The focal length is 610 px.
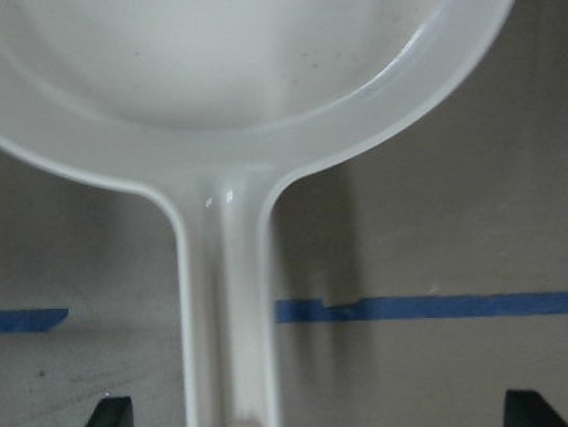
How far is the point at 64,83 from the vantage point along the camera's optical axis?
254 mm

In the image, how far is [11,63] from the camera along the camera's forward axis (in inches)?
9.88

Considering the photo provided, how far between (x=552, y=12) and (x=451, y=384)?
0.170 metres

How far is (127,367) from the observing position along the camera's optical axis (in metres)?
0.280

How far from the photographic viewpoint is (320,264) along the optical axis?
274 mm

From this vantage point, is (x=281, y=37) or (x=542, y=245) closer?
(x=281, y=37)

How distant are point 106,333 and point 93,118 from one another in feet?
0.317

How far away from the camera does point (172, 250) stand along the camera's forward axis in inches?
10.68

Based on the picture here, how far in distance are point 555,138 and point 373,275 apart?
99mm

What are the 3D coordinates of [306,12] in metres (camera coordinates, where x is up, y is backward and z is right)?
(0.084, -0.252, 0.009)

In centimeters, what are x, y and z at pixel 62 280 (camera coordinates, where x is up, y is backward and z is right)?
(-3.0, -27.2, -9.9)

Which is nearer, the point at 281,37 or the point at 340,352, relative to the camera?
the point at 281,37

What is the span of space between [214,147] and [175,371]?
0.107 metres

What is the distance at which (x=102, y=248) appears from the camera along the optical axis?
27.0 cm

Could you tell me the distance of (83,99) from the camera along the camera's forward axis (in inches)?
10.04

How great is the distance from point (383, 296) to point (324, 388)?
0.166 ft

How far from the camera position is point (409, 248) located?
0.274 metres

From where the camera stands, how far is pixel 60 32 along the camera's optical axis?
25.1 cm

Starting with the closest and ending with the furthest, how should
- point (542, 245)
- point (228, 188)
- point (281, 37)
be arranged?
1. point (228, 188)
2. point (281, 37)
3. point (542, 245)

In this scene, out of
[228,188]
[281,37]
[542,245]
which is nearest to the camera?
[228,188]

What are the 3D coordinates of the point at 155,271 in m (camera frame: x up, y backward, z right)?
(-0.026, -0.273, -0.057)

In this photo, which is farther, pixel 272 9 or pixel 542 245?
pixel 542 245

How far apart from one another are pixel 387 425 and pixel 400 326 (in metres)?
0.048
